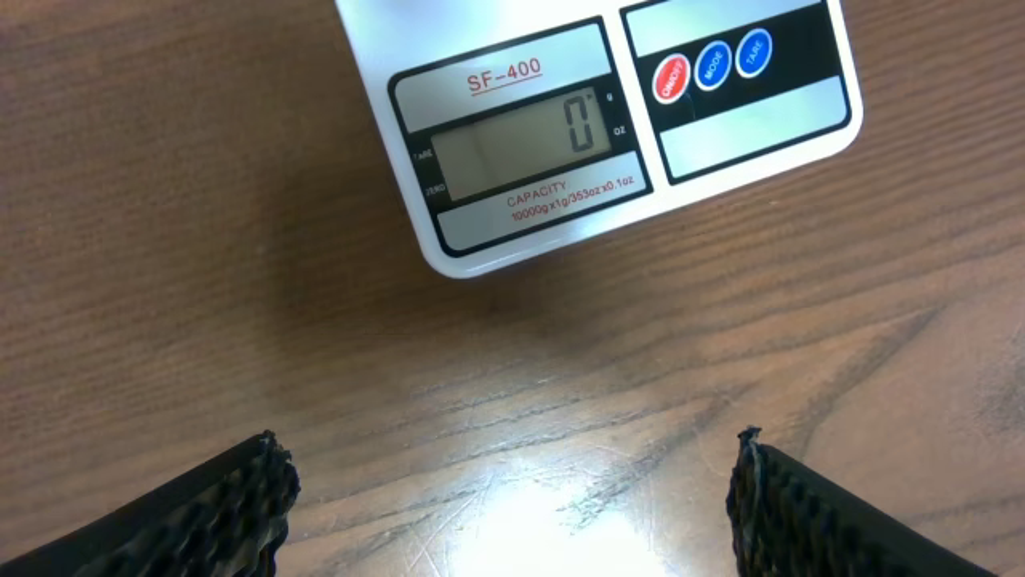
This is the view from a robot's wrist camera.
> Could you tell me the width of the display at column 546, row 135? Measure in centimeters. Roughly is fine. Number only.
2
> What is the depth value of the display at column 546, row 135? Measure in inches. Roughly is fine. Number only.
6
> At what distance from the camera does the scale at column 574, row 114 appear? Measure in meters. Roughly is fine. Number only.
0.16
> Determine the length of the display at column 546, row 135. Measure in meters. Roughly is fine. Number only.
0.05
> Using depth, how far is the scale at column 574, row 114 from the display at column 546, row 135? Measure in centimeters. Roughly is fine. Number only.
1
